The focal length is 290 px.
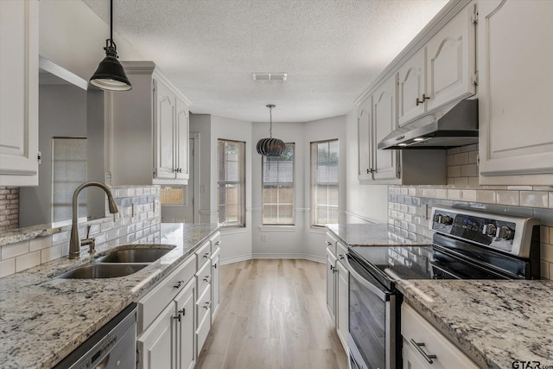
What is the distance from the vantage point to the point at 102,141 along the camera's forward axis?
6.91ft

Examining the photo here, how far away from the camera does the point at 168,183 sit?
2533 mm

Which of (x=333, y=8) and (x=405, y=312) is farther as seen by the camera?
(x=333, y=8)

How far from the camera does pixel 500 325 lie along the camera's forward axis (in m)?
0.84

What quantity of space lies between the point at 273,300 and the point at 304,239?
6.76 ft

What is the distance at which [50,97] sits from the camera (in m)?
1.75

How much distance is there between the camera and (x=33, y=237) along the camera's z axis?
141cm

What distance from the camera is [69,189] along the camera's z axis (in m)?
1.88

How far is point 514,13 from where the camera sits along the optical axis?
3.41ft

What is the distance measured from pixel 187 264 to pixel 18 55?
1310 mm

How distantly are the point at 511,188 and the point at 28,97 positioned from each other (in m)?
2.14

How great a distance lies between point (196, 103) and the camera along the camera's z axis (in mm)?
4199

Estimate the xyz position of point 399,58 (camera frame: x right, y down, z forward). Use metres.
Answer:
(0.84, -0.86, 1.99)

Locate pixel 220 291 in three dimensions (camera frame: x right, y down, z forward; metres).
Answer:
(-0.71, 1.37, 3.71)

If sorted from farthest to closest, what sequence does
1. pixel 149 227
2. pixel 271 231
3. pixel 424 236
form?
pixel 271 231 → pixel 149 227 → pixel 424 236

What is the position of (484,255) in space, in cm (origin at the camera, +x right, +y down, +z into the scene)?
(106, 36, 149)

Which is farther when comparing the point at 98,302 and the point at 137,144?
the point at 137,144

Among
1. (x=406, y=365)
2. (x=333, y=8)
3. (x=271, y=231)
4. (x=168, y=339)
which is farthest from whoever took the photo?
(x=271, y=231)

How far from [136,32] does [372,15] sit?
1.78 m

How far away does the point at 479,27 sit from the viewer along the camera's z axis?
1245 mm

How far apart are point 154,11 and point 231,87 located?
154 cm

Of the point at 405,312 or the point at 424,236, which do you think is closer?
the point at 405,312

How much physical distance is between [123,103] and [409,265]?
7.22 ft
